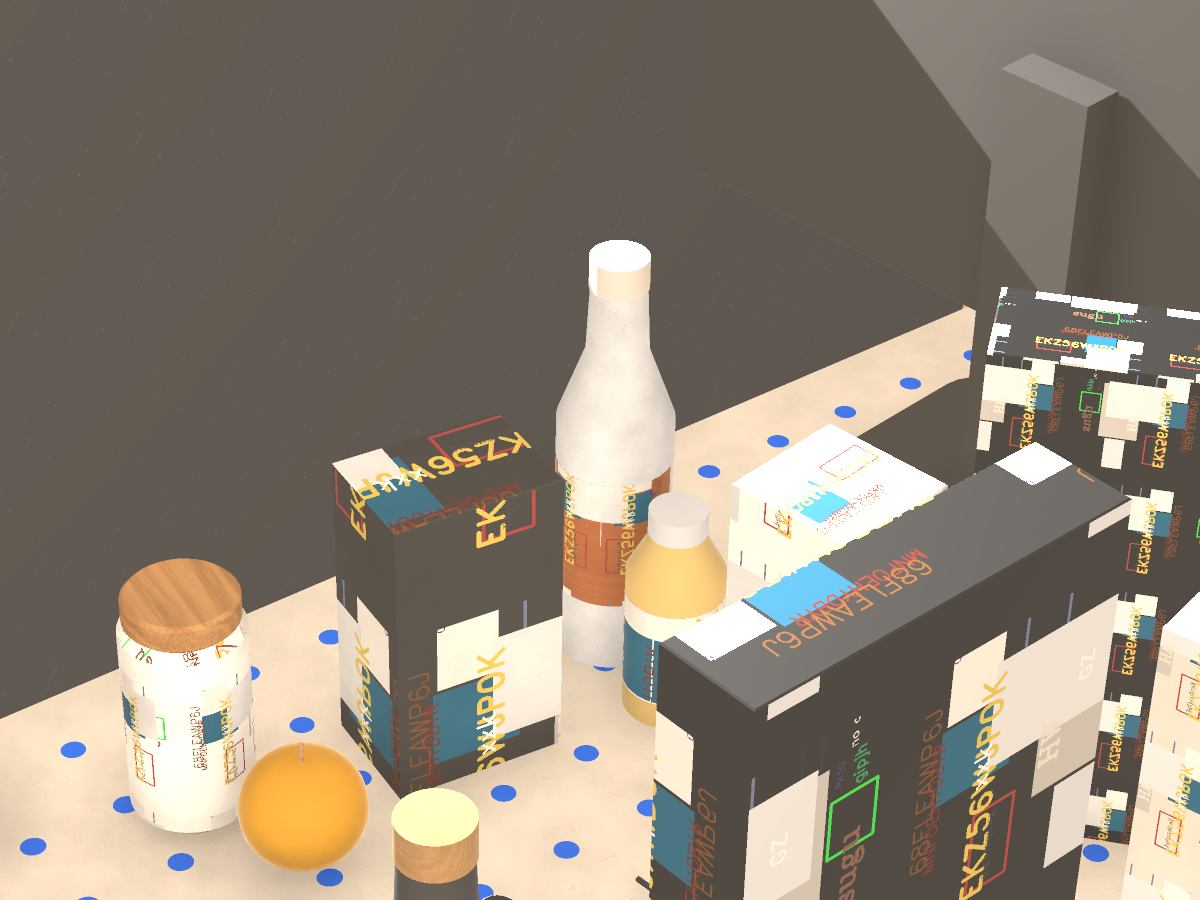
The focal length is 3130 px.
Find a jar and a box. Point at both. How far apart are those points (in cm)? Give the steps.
Jar: at (185, 694), depth ≈ 145.3 cm
Box: at (449, 602), depth ≈ 148.1 cm
Gap across the image ≈ 12.8 cm
Depth gap = 148.1 − 145.3 = 2.8 cm
Straight-line distance = √(gap across the image² + depth gap²) = √(12.8² + 2.8²) = 13.1 cm
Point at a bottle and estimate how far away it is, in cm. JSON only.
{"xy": [667, 592], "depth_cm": 153.4}
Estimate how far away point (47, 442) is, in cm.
174.8
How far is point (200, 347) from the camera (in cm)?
178.6
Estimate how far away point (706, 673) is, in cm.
113.8
